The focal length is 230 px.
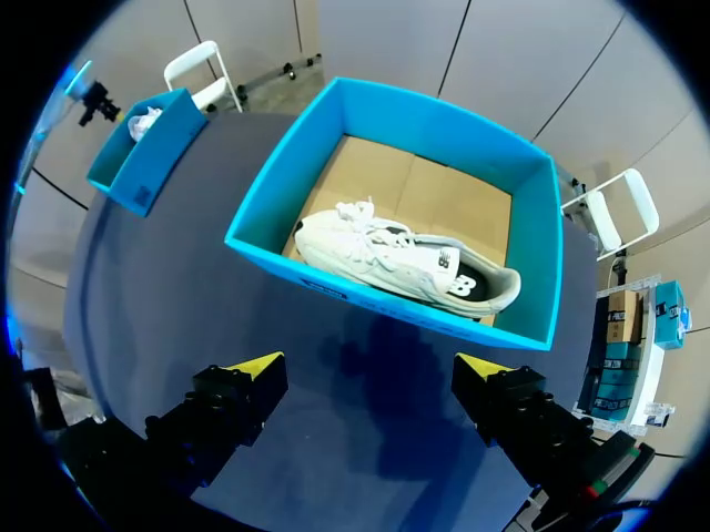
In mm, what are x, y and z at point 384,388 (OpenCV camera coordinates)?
(20, 169, 311)

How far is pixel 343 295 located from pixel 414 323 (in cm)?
11.4

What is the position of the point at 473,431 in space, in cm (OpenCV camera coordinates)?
(17.1, 26.7, 29.7)

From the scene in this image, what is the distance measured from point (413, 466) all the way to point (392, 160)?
20.96 inches

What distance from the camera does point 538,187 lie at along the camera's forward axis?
0.962 feet

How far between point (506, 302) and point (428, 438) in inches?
9.67

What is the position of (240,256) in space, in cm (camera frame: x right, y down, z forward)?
(-21.5, -2.6, 34.3)

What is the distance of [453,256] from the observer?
245 mm

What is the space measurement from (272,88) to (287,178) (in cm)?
209.3

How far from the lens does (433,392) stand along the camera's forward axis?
31.1 cm

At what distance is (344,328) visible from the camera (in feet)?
1.07

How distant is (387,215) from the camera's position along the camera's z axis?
1.199 feet

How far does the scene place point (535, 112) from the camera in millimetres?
1030

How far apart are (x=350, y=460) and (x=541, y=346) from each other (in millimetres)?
320

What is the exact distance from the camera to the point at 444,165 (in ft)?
1.29

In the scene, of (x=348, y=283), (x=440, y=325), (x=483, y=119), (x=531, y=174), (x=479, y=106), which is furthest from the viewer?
(x=479, y=106)

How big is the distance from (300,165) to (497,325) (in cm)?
38.2

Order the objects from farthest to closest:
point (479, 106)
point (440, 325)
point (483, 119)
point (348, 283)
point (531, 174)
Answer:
point (479, 106), point (531, 174), point (483, 119), point (440, 325), point (348, 283)

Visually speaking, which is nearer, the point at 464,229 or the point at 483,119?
the point at 483,119

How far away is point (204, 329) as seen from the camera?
0.31m

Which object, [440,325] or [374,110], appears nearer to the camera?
[440,325]

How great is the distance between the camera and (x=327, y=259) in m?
0.28

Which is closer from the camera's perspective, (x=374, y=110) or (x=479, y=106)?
(x=374, y=110)
